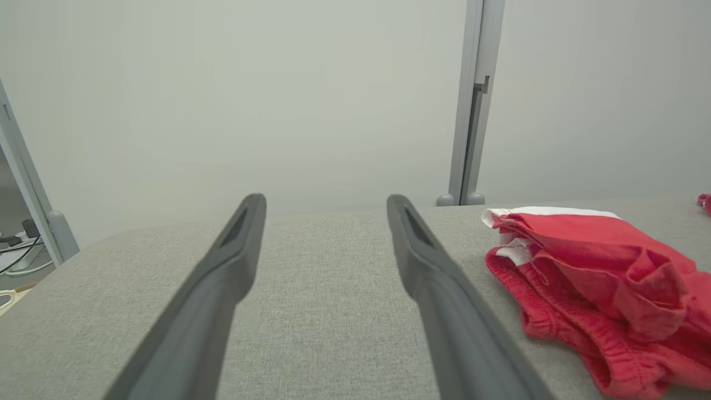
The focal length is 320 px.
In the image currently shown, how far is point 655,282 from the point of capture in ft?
0.583

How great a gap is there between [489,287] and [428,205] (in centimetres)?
48.5

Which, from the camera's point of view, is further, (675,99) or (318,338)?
(675,99)

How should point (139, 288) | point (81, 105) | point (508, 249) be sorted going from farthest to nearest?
point (81, 105), point (139, 288), point (508, 249)

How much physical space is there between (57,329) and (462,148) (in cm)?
71.5

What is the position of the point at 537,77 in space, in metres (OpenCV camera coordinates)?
(0.370, -0.249, 0.645)

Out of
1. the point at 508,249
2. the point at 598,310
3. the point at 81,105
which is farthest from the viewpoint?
the point at 81,105

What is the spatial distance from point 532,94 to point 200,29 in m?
0.679

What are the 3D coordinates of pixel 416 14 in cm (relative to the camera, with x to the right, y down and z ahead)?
(11.6, -35.0, 58.1)

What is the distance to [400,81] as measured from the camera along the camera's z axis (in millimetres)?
635

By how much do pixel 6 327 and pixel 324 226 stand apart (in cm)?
34.2

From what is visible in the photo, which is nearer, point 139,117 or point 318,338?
point 318,338

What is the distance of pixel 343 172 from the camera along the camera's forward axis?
2.354ft

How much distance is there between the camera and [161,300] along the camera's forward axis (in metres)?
0.293

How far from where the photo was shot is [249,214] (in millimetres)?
90

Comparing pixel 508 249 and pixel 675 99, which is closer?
pixel 508 249

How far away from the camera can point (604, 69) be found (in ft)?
2.106

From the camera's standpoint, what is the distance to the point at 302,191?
2.413 feet

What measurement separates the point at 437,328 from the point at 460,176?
28.20 inches

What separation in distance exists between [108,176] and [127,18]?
356 mm

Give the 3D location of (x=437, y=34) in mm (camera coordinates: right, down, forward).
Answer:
(158, -319, 599)

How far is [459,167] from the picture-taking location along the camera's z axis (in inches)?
28.76

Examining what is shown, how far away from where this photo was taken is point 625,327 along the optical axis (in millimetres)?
206
